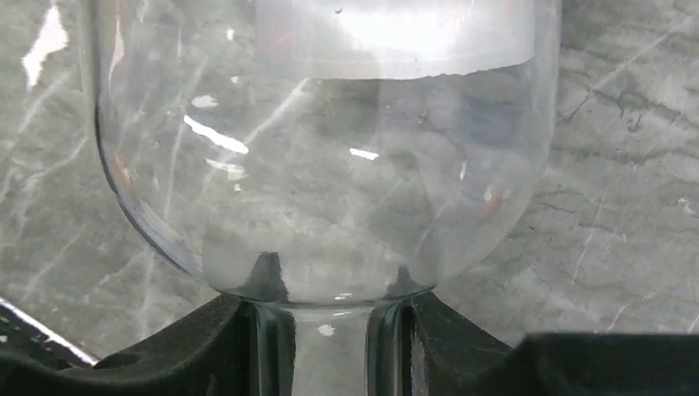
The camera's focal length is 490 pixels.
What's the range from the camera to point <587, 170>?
About 16.8 centimeters.
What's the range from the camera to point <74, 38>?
About 21.6 centimeters.
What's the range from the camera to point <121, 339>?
About 23.0 centimeters.
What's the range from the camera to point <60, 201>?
About 23.0 centimeters.
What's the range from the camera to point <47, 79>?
About 22.3 centimeters.
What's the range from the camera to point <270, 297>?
About 11.8 centimeters.
